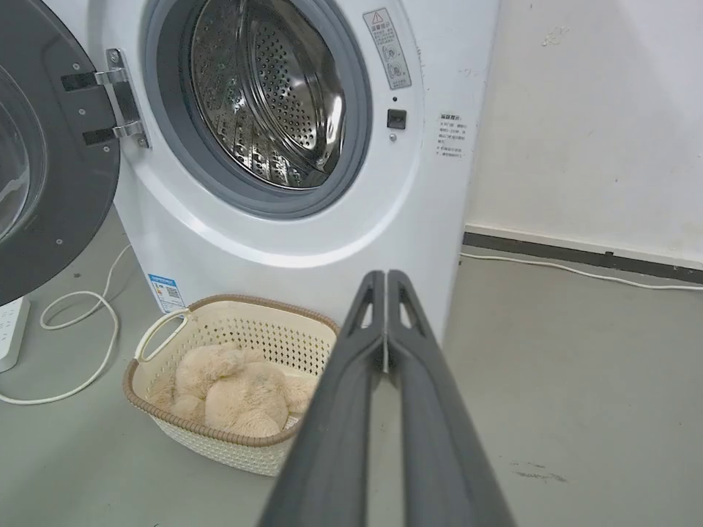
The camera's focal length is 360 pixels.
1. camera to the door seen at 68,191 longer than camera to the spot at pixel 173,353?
No.
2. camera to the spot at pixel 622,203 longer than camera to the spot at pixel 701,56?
Yes.
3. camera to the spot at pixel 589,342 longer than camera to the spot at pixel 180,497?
Yes.
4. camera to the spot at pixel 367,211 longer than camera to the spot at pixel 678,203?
No.
